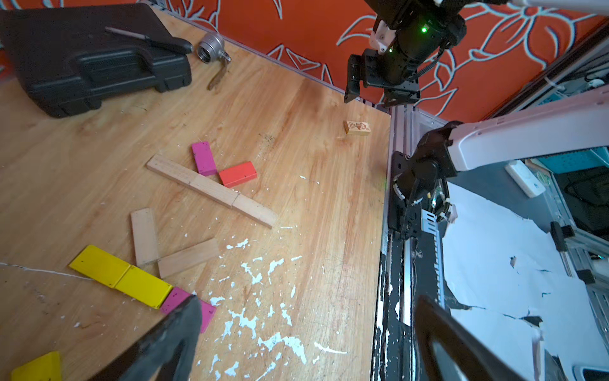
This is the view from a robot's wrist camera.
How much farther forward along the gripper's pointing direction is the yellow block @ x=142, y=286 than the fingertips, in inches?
Roughly 4.9 in.
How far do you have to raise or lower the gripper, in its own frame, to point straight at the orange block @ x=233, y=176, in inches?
The gripper's vertical error to the orange block @ x=233, y=176, expressed in its own frame, is 2.8 in down.
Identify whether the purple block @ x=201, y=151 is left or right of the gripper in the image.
I'm going with left.
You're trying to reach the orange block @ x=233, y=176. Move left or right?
It's left for the orange block @ x=233, y=176.
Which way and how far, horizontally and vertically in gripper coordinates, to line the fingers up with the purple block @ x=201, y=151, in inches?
To center the purple block @ x=201, y=151 on the tool axis, the gripper moves 7.5 in to the left and 1.4 in down.
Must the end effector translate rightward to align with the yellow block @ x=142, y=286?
No
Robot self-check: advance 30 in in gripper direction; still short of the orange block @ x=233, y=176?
No
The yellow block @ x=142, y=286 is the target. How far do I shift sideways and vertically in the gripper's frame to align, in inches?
Shift 8.3 in to the left and 5.7 in down.
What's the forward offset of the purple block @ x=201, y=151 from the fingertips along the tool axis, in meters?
Roughly 0.303 m.
